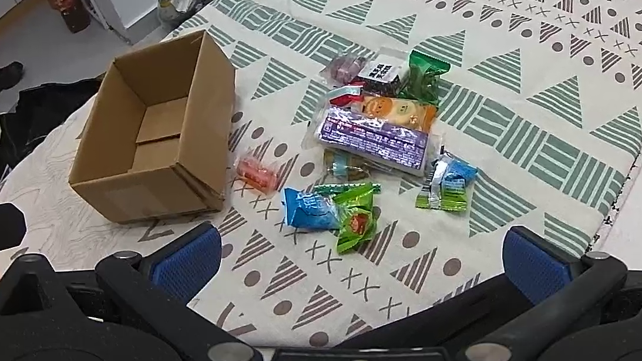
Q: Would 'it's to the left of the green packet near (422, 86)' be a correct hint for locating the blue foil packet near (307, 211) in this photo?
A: yes
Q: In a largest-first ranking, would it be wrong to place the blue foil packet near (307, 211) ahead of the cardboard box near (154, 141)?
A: yes
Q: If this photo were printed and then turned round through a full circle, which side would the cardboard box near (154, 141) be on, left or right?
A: left
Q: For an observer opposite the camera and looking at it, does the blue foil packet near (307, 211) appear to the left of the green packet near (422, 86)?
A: no
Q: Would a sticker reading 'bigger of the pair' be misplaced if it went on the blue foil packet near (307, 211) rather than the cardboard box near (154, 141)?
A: yes
